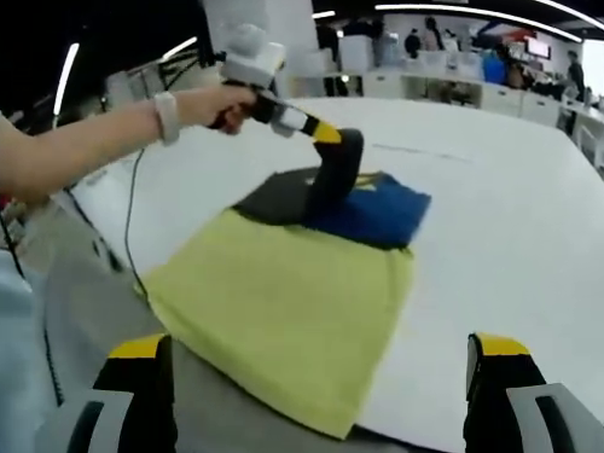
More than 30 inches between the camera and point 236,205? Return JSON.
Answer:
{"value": false}
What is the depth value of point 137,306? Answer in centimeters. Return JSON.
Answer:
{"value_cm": 33.0}
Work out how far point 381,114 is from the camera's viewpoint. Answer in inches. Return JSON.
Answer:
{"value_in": 33.6}
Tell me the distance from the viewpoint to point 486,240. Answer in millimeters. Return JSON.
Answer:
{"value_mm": 304}
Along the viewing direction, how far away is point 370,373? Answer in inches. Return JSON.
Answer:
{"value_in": 8.2}
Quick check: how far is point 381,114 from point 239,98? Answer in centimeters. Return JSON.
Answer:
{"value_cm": 74.2}
